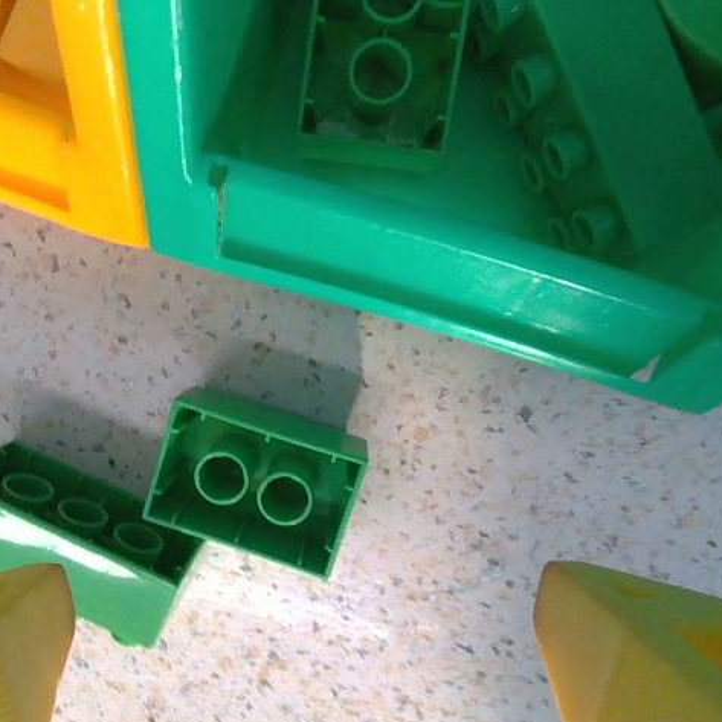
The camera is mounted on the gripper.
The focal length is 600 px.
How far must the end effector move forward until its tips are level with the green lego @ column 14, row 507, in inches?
2.0 in

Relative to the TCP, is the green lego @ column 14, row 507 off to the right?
no

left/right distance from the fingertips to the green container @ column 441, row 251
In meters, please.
right: 0.025 m

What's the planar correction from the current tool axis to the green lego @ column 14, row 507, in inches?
left: 2.8 in and down: 0.9 in

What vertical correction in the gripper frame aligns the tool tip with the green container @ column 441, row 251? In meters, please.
up: 0.044 m

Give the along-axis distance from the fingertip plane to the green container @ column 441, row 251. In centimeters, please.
3.9 cm

